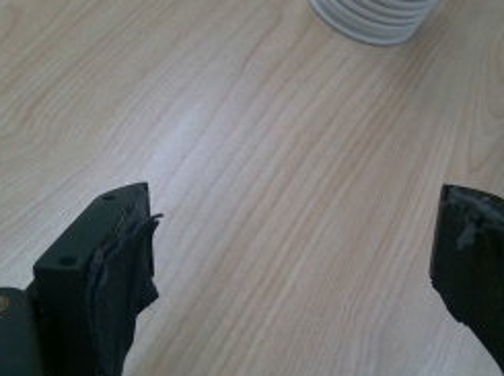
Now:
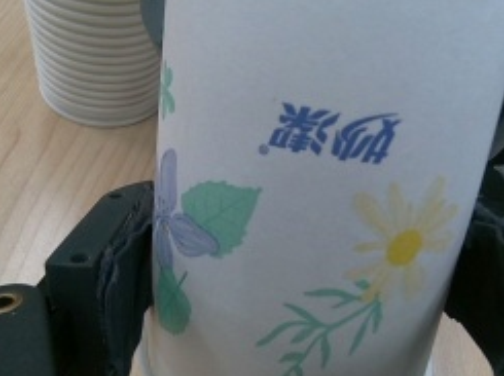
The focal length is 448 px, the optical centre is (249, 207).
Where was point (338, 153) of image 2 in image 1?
out of view
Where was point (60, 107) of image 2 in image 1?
[320, 5]
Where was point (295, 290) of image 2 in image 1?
out of view
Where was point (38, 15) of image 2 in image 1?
out of view
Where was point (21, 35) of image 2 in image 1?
out of view
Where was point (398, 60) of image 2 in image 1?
out of view
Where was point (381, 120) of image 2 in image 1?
out of view
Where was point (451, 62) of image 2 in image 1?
out of view
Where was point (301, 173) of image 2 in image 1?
out of view
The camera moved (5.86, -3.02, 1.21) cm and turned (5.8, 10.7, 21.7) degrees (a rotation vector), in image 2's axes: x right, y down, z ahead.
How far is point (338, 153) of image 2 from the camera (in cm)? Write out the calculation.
Match in image 1: out of view, so can't triangulate
Depth by eye: about 6.2 cm
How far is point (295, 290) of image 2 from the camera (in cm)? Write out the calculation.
Match in image 1: out of view, so can't triangulate
Depth by eye: about 7.0 cm
